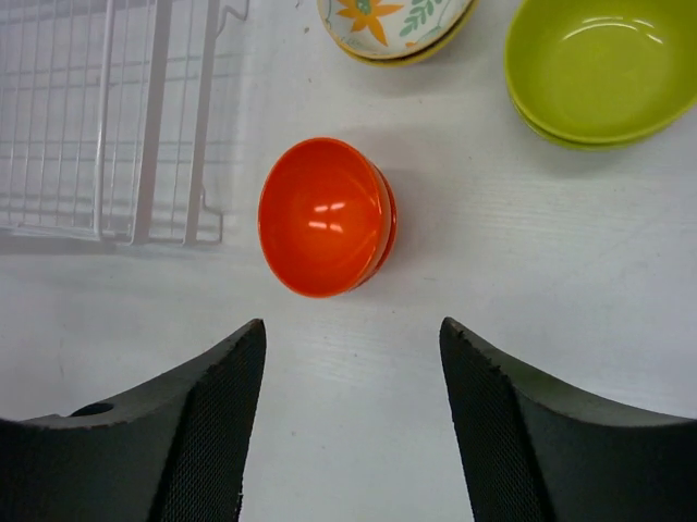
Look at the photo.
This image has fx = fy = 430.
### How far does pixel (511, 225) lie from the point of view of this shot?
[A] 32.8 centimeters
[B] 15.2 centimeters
[A] 32.8 centimeters

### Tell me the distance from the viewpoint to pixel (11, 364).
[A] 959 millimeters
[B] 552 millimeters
[B] 552 millimeters

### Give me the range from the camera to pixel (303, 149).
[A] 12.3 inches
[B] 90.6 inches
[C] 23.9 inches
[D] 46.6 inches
[A] 12.3 inches

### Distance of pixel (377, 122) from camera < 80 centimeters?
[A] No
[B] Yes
[B] Yes

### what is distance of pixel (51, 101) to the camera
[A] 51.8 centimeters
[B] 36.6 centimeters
[A] 51.8 centimeters

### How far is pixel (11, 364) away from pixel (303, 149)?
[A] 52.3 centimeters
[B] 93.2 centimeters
[A] 52.3 centimeters

